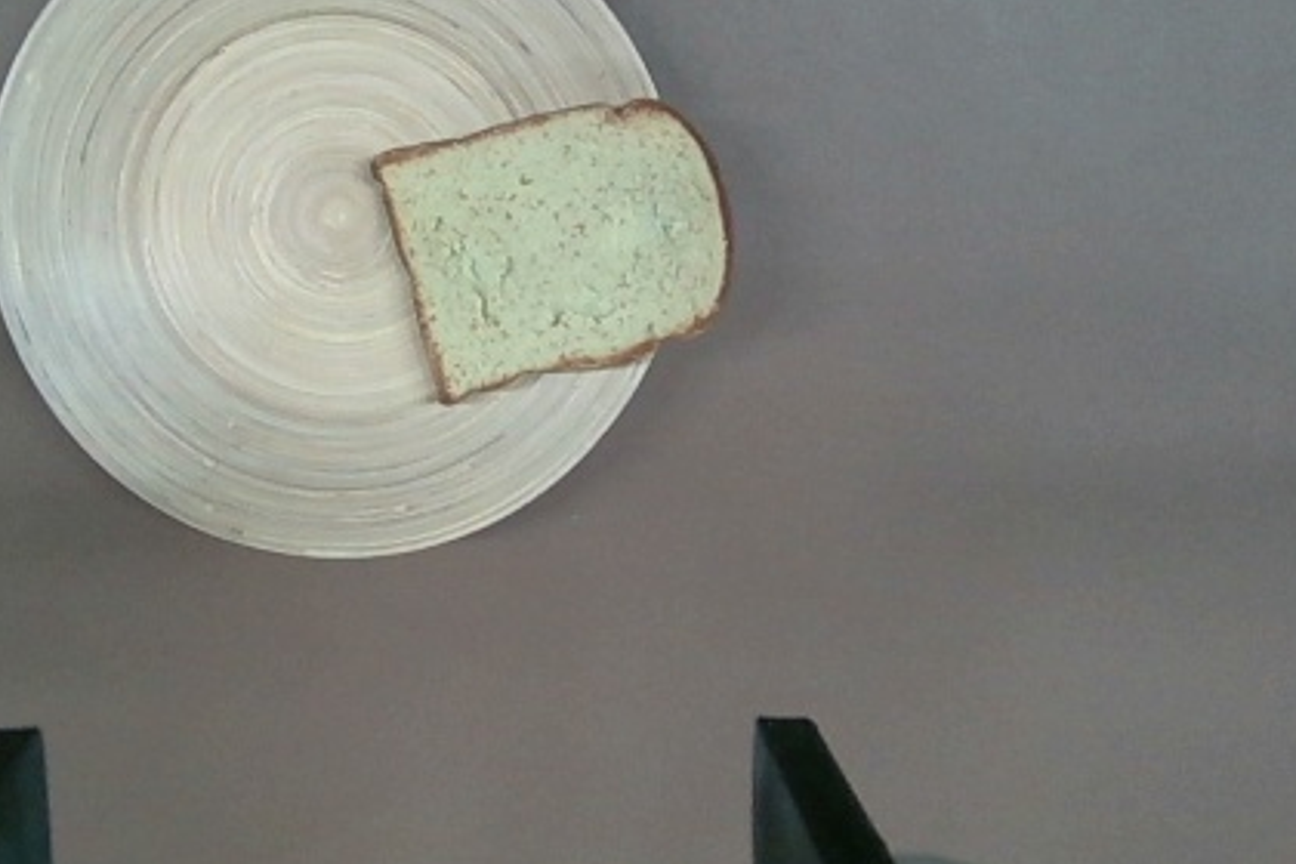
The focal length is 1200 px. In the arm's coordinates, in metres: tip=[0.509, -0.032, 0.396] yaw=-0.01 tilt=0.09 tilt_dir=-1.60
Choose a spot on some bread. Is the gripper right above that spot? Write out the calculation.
Bread: at (566, 236)
Where the gripper would land: (459, 289)
Offset right in the image ≈ 0.046 m
Offset up in the image ≈ 0.024 m
Image right, in the arm's axes = (cos(yaw), sin(yaw)) = (cos(-0.01), sin(-0.01)) = (1.000, -0.010)
Image up, in the arm's axes = (-sin(yaw), cos(yaw)) = (0.010, 1.000)
Move = offset right × image right + offset up × image up = 0.046 × (1.000, -0.010) + 0.024 × (0.010, 1.000) = (0.046, 0.024) m
Target = tip + move = (0.509, -0.032) + (0.046, 0.024) = (0.555, -0.008) m
Distance to move = √(0.046² + 0.024²) = 0.052 m
Lined up (within 0.02 m)? 0.052 ≥ 0.02, so no
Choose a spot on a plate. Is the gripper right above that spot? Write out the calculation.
Plate: at (202, 282)
Where the gripper would land: (459, 289)
Offset right in the image ≈ -0.119 m
Offset up in the image ≈ 0.002 m
Image right, in the arm's axes = (cos(yaw), sin(yaw)) = (cos(-0.01), sin(-0.01)) = (1.000, -0.010)
Image up, in the arm's axes = (-sin(yaw), cos(yaw)) = (0.010, 1.000)
Move = offset right × image right + offset up × image up = -0.119 × (1.000, -0.010) + 0.002 × (0.010, 1.000) = (-0.119, 0.003) m
Target = tip + move = (0.509, -0.032) + (-0.119, 0.003) = (0.390, -0.029) m
Distance to move = √((-0.119)² + 0.003²) = 0.119 m
Lined up (within 0.02 m)? 0.119 ≥ 0.02, so no
